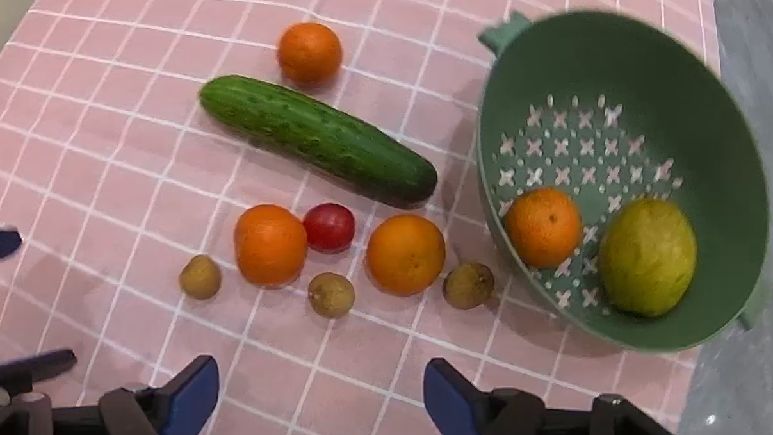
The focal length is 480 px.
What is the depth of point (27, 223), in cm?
31.5
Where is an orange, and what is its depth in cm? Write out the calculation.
Location: (405, 254)
Edges: (405, 214), (405, 295)
Size in the image = 295 − 214 = 81 px
True size ≈ 4.4 cm
Distance = focal length × true size / size in the image = 480 × 4.4 / 81 = 26.1 cm
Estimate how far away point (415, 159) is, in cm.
26.4
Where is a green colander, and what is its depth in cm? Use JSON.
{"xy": [601, 110], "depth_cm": 28.2}
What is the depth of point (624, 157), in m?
0.280
